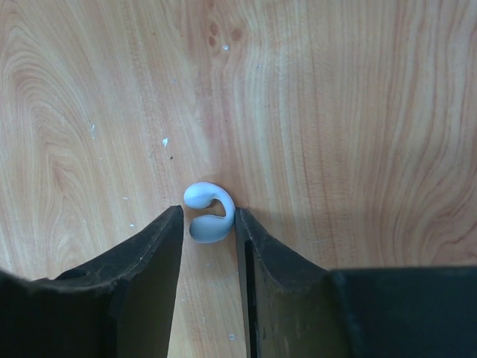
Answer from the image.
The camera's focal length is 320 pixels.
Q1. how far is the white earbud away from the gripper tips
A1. 0.6 centimeters

